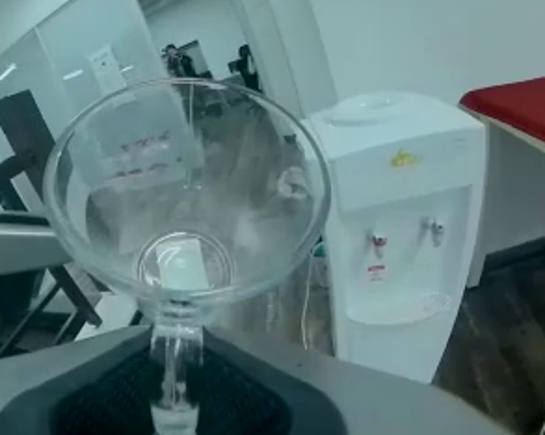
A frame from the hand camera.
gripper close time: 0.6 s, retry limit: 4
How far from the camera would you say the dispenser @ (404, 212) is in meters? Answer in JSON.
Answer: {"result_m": 0.52}
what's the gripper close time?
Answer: 0.6 s
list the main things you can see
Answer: clear funnel-shaped cup, water dispenser, red-topped surface, glass partition
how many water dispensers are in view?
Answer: There is one water dispenser.
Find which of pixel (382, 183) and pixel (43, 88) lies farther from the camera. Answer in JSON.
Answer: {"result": "pixel (43, 88)"}
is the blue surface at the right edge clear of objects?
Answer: it's red, not blue; no objects seen on the visible part
